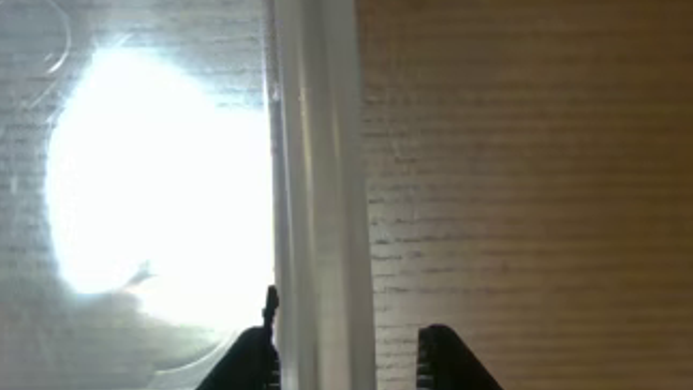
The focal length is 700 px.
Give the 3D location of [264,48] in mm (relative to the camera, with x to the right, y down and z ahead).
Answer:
(-18, -33, 153)

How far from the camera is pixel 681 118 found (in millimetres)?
166

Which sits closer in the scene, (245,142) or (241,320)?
(245,142)

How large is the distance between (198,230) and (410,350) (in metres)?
0.068

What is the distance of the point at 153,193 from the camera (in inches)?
6.66

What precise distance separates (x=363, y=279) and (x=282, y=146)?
1.67 inches

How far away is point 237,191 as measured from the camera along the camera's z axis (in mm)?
170

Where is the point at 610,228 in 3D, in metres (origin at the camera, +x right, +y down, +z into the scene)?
(0.068, 0.008, 0.180)

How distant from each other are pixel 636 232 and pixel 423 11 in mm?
82

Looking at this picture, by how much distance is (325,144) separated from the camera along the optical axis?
0.167 metres

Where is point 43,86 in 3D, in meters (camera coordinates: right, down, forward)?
(-0.068, -0.025, 0.155)

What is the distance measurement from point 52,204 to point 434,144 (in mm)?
93

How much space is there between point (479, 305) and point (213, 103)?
89 millimetres

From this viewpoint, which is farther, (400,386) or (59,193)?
(400,386)

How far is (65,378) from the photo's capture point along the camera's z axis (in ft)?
0.642

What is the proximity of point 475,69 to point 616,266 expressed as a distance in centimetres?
6.9

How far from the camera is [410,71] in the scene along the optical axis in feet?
0.516

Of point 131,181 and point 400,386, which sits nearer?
point 131,181

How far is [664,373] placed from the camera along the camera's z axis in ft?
0.671

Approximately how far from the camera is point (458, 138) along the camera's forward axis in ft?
0.544

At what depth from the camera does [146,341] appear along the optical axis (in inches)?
7.52
